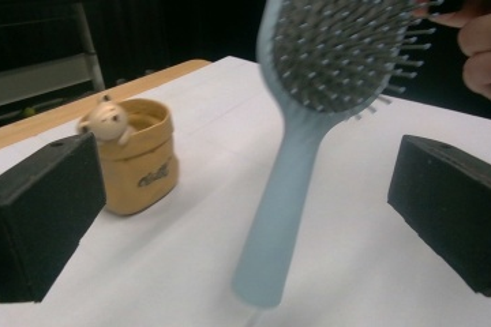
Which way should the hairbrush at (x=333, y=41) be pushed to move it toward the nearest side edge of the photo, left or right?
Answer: Right
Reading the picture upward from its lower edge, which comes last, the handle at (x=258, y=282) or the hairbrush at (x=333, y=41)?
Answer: The hairbrush
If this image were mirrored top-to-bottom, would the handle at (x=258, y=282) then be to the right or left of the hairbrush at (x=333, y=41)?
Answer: Left
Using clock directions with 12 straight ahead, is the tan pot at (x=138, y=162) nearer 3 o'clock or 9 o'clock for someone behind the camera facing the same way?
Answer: 9 o'clock
